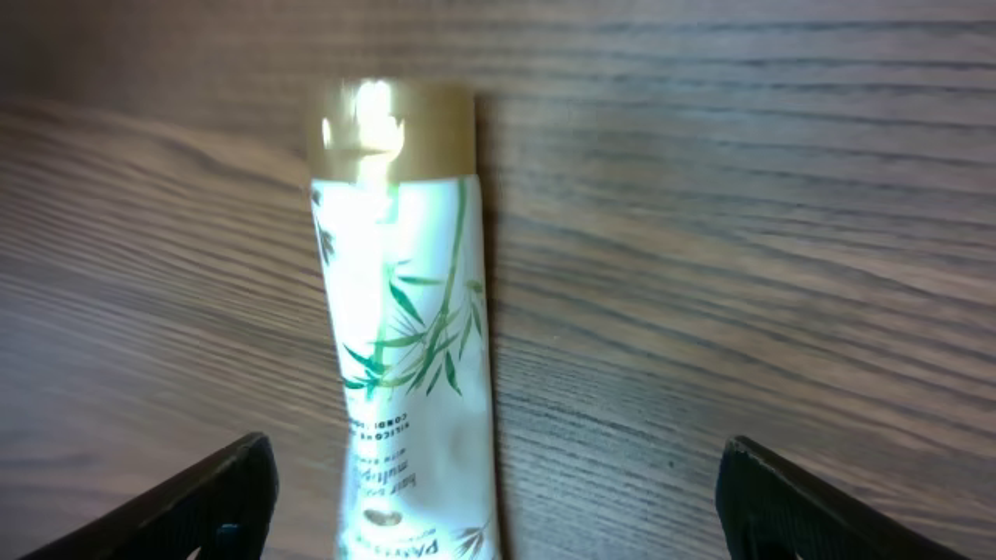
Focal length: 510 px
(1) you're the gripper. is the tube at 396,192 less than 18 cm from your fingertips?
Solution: Yep.
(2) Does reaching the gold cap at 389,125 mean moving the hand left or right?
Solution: Left.
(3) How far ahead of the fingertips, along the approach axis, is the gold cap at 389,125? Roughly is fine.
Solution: 0.06 m.
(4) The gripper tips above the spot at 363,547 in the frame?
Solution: Yep.
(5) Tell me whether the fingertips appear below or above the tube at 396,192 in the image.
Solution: Below.
